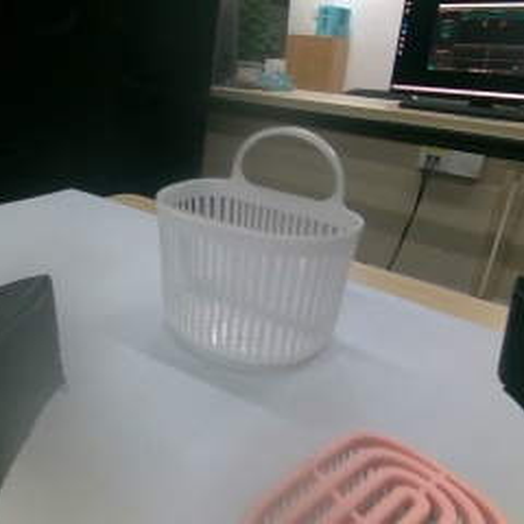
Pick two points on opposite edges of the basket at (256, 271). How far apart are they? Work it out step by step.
Actual size ~ 12.7 cm
Opposite edges: (159, 255), (357, 242)
Size in the image = sqrt((357 - 159)**2 + (255 - 242)**2) = 198 px
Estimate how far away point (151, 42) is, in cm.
142.5
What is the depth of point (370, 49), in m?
2.62
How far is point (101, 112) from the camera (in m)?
1.58
